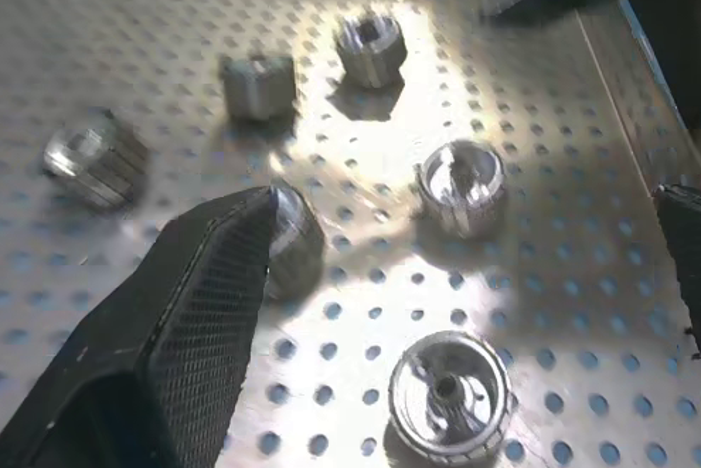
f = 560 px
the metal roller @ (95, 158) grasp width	1.5 inches
